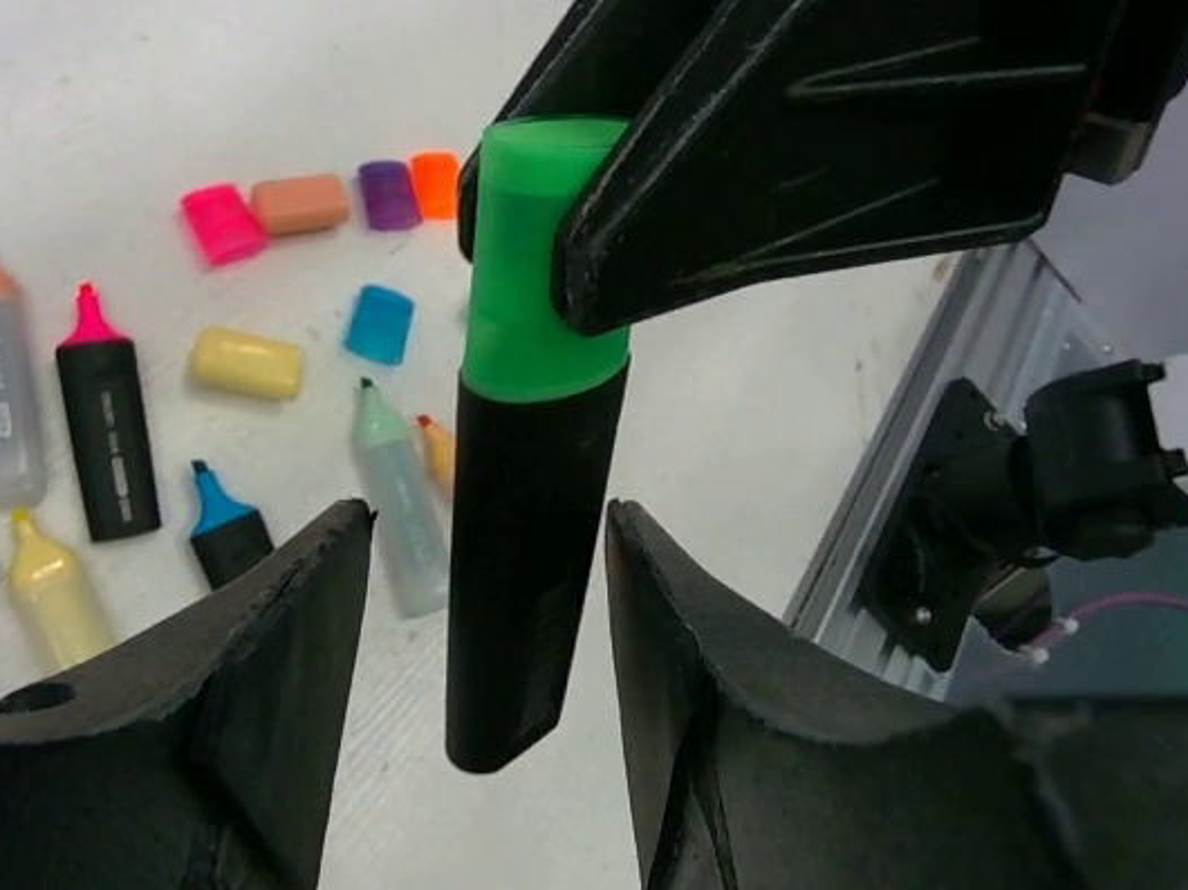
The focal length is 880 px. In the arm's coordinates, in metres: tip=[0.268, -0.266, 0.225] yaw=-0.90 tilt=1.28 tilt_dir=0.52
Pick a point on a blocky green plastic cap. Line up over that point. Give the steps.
Blocky green plastic cap: pixel (527, 357)
Going straight down, the gripper lands at: (496, 510)
Gap right in the image: about -0.017 m (measured parallel to the ground, though from here the point appears right of the landing spot)
Gap up in the image: about 0.008 m
Image right, in the arm's axes = (cos(yaw), sin(yaw)) = (cos(-0.90), sin(-0.90)) = (0.622, -0.783)
Image up, in the arm's axes = (-sin(yaw), cos(yaw)) = (0.783, 0.622)
Move = gap right * image right + gap up * image up = -0.017 * (0.622, -0.783) + 0.008 * (0.783, 0.622) = (-0.004, 0.018) m
Target = tip + move = (0.268, -0.266) + (-0.004, 0.018) = (0.264, -0.248) m
Length of the move = sqrt((-0.004)^2 + 0.018^2) = 0.018 m
Lined up to begin with (within 0.02 m)? 0.018 < 0.02, so yes
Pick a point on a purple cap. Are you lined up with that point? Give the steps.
Purple cap: pixel (384, 180)
Going straight down, the gripper lands at: (496, 510)
Gap right in the image: about 0.032 m (measured parallel to the ground, though from here the point appears left of the landing spot)
Gap up in the image: about 0.207 m
Image right, in the arm's axes = (cos(yaw), sin(yaw)) = (cos(-0.90), sin(-0.90)) = (0.622, -0.783)
Image up, in the arm's axes = (-sin(yaw), cos(yaw)) = (0.783, 0.622)
Move = gap right * image right + gap up * image up = 0.032 * (0.622, -0.783) + 0.207 * (0.783, 0.622) = (0.182, 0.104) m
Target = tip + move = (0.268, -0.266) + (0.182, 0.104) = (0.450, -0.162) m
Length of the move = sqrt(0.182^2 + 0.104^2) = 0.210 m
Lined up (within 0.02 m)? 0.210 >= 0.02, so no
